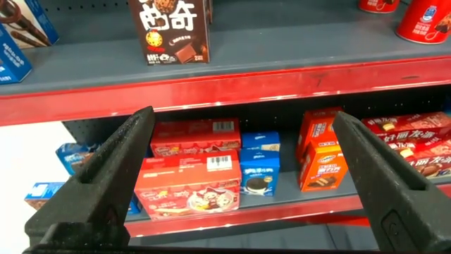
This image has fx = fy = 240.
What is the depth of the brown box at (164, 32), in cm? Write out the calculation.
Real size ≈ 8.7 cm
Endpoints: (138, 32), (208, 32)
Size in pixels = 208 − 138 = 70 px
Distance from the camera = focal length × real size ÷ size in pixels = 240 × 8.7 ÷ 70 = 29.8 cm
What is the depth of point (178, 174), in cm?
52.4
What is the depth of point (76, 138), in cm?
75.0
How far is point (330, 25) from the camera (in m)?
0.410
